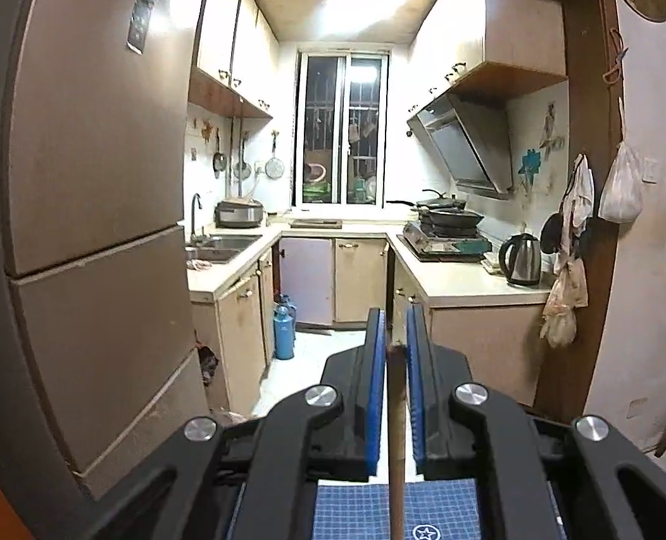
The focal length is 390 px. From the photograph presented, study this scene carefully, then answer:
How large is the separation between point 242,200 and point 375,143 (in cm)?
121.7

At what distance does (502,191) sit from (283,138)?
189.8 cm

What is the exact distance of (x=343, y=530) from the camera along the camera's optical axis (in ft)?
1.649

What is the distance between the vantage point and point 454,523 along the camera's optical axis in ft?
1.614

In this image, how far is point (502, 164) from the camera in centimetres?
182.7

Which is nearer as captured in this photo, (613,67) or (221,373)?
(613,67)

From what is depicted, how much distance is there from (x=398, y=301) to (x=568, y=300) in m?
1.174

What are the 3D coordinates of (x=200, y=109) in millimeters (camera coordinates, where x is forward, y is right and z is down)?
(2368, -931, -1040)

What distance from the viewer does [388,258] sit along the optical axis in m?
2.694

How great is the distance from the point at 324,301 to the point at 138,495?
286.5 cm

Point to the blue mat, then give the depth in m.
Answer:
(358,536), 0.489 m

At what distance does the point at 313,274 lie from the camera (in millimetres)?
2845

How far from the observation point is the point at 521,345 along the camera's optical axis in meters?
1.424

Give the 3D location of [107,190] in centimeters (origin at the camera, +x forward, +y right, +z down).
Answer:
(61.5, -41.9, -13.0)

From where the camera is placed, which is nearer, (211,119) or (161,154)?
(161,154)

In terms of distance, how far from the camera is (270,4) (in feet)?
6.835

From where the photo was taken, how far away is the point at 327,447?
0.074 metres

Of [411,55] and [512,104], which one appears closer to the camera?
[512,104]
